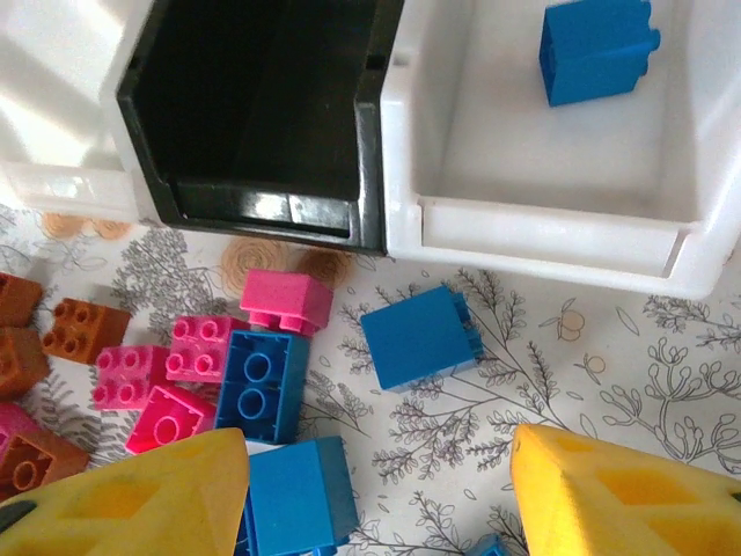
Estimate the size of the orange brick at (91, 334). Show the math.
True size ≈ 3.6 cm
Opposite edges: (54, 324), (120, 342)
Size in pixels = √((120 − 54)² + (342 − 324)²) = 68 px
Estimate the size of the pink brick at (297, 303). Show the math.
True size ≈ 4.1 cm
Opposite edges: (243, 293), (328, 309)
Size in pixels = √((328 − 243)² + (309 − 293)²) = 86 px
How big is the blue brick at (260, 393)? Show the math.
True size ≈ 4.7 cm
Opposite edges: (253, 439), (271, 333)
Size in pixels = √((271 − 253)² + (439 − 333)²) = 108 px
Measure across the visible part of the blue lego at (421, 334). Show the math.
True size ≈ 3.1 cm
Opposite edges: (410, 298), (434, 373)
Size in pixels = √((434 − 410)² + (373 − 298)²) = 79 px
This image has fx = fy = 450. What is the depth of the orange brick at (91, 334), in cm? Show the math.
Depth = focal length × true size / size in pixels = 450 × 3.6 / 68 = 23.8 cm
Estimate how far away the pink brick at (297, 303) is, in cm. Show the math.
Depth = focal length × true size / size in pixels = 450 × 4.1 / 86 = 21.5 cm
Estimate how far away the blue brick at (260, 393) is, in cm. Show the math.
Depth = focal length × true size / size in pixels = 450 × 4.7 / 108 = 19.6 cm
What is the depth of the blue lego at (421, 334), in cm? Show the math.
Depth = focal length × true size / size in pixels = 450 × 3.1 / 79 = 17.7 cm
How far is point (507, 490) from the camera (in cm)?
18.4
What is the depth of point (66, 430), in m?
0.25
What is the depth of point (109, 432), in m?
0.24
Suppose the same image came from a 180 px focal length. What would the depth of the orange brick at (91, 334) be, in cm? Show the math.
Depth = focal length × true size / size in pixels = 180 × 3.6 / 68 = 9.5 cm
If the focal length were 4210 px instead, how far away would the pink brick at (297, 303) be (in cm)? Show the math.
Depth = focal length × true size / size in pixels = 4210 × 4.1 / 86 = 200.7 cm
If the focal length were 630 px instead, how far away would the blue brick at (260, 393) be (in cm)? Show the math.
Depth = focal length × true size / size in pixels = 630 × 4.7 / 108 = 27.4 cm
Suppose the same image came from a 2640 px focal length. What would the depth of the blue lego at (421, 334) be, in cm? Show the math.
Depth = focal length × true size / size in pixels = 2640 × 3.1 / 79 = 103.6 cm
